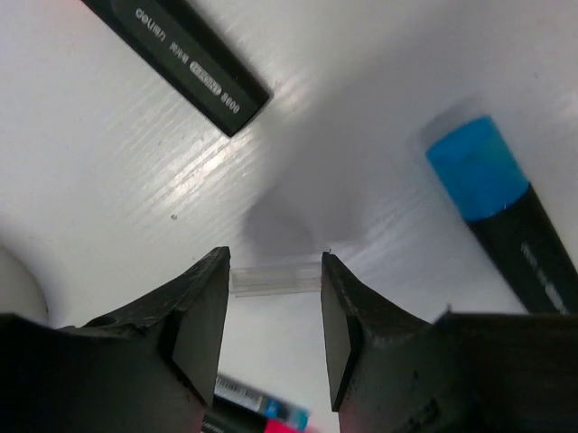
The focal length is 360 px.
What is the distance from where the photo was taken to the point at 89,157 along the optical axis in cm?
15.8

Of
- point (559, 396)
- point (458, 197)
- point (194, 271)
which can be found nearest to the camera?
point (559, 396)

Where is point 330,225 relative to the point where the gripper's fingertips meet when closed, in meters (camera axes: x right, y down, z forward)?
(0.025, -0.014, 0.010)

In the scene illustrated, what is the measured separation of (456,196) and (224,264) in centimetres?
9.3

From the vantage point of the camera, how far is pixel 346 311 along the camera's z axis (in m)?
0.083

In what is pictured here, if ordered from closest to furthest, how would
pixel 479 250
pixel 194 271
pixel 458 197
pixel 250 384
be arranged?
pixel 194 271 < pixel 458 197 < pixel 479 250 < pixel 250 384

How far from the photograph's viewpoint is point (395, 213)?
0.154m

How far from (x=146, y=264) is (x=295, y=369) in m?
0.097

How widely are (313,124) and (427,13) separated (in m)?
0.056

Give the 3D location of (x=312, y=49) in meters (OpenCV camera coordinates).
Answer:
(0.009, -0.064, 0.133)

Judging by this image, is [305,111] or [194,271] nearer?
[194,271]

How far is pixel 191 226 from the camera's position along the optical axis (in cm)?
16.6

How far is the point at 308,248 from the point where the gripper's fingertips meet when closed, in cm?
2.2

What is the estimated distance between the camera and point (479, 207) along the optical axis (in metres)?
0.135

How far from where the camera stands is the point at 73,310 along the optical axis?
0.194 meters

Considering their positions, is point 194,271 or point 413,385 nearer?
point 413,385

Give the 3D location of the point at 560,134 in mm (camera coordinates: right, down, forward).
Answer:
(105, -33, 136)

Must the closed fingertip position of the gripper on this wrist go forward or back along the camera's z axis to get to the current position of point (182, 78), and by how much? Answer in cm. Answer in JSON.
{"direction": "back", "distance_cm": 2.0}

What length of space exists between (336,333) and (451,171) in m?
0.078

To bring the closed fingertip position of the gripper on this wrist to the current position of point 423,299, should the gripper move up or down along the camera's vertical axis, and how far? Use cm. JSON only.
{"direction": "down", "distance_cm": 2.2}

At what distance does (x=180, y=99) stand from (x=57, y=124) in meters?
0.058

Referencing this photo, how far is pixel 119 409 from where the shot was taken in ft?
0.198

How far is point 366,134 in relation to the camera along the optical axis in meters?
0.143

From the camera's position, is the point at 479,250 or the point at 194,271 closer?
the point at 194,271

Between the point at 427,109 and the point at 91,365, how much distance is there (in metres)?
0.135

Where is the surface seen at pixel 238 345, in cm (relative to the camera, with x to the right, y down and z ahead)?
(-2.7, 6.8, 19.1)

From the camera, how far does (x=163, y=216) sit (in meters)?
0.166
